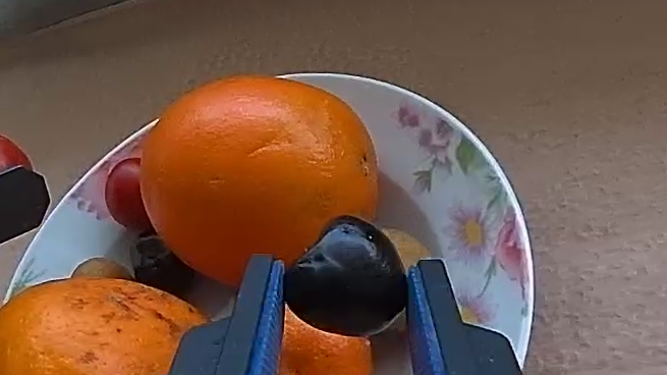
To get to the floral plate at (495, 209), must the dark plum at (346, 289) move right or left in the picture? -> right
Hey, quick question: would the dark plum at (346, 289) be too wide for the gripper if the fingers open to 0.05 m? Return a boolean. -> False
